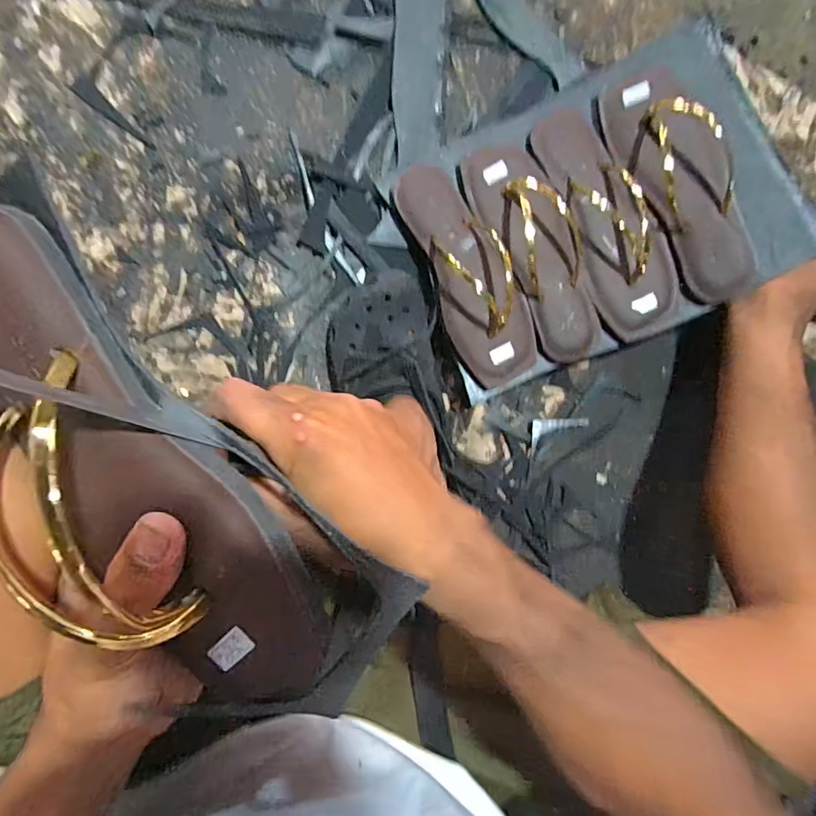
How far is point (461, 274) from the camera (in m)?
0.465
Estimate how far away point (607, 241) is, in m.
0.484
